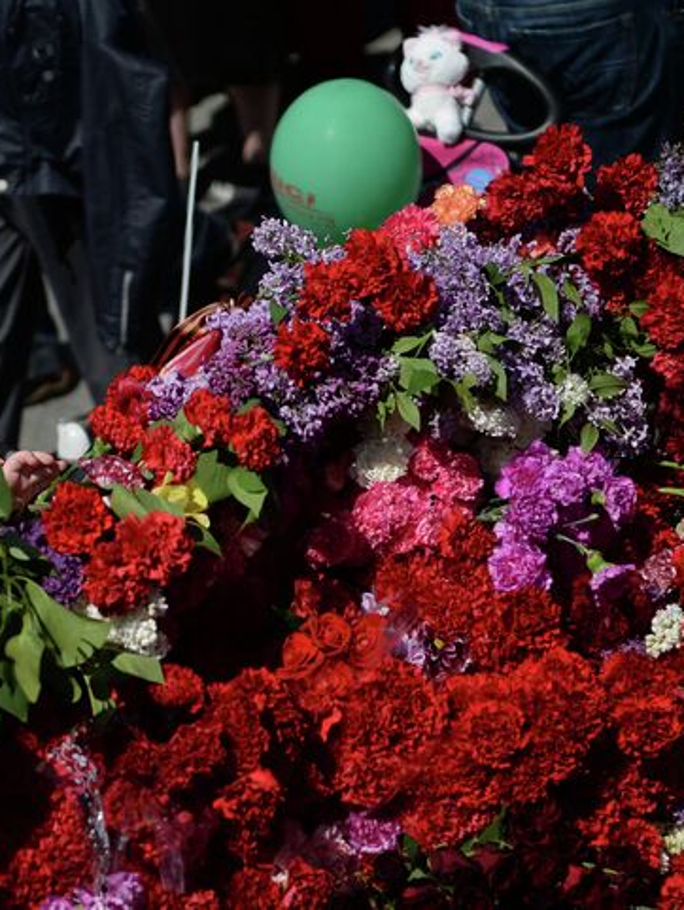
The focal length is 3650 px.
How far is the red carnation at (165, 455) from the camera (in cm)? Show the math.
Endpoints: (158, 425), (158, 485)
Real span ≈ 7.6 cm
Apparent span = 485 - 425 = 60 px
Distance from the camera = focal length · real span / apparent span = 3650 · 7.6 / 60 = 462.3 cm
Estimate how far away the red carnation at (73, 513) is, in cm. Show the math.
Endpoints: (78, 482), (78, 556)
Real span ≈ 8.8 cm
Apparent span = 556 - 482 = 74 px
Distance from the camera = focal length · real span / apparent span = 3650 · 8.8 / 74 = 434.1 cm
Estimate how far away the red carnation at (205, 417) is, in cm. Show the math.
Endpoints: (207, 390), (207, 446)
Real span ≈ 7.2 cm
Apparent span = 446 - 390 = 56 px
Distance from the camera = focal length · real span / apparent span = 3650 · 7.2 / 56 = 469.3 cm
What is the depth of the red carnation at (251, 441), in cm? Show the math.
Endpoints: (255, 403), (255, 471)
Real span ≈ 8.6 cm
Apparent span = 471 - 403 = 68 px
Distance from the camera = focal length · real span / apparent span = 3650 · 8.6 / 68 = 461.6 cm
